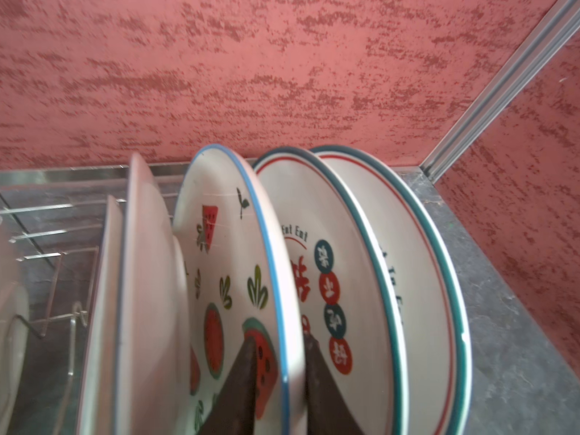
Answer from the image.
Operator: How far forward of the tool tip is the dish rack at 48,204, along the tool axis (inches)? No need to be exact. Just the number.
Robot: 8
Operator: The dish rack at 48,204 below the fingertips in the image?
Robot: no
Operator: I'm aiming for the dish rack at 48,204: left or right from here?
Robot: left
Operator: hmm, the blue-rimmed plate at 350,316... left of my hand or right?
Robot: right
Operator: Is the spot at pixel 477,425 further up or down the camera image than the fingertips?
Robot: down
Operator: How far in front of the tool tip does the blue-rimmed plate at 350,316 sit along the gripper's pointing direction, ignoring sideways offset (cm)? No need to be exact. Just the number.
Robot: 2
